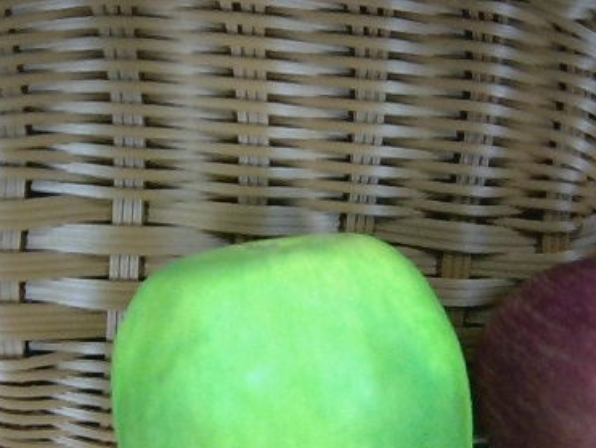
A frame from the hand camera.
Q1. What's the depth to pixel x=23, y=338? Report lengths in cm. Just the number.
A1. 20.4

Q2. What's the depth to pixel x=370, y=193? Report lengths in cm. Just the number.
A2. 21.0

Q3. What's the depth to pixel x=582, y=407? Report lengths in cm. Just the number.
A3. 17.9

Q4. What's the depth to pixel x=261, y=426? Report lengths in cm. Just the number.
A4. 14.7

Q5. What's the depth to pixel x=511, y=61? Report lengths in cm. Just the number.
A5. 21.3

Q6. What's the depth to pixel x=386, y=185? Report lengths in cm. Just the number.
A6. 21.2

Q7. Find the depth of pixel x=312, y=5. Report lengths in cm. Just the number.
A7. 19.8

